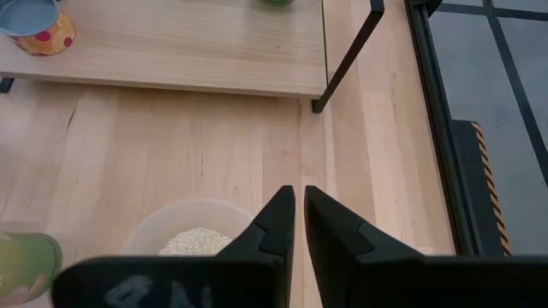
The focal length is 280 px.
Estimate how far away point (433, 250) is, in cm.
34.1
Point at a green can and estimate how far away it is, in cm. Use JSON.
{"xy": [31, 255], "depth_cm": 25.0}
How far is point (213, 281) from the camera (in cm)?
3.3
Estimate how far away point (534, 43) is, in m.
1.83
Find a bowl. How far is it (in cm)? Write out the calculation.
Location: (211, 214)
Edges: (131, 235), (247, 211)
Apparent size = √((247 − 131)² + (235 − 211)²) = 118 px
Actual size ≈ 11.4 cm
Depth = focal length × actual size ÷ apparent size = 280 × 11.4 ÷ 118 = 27.1 cm
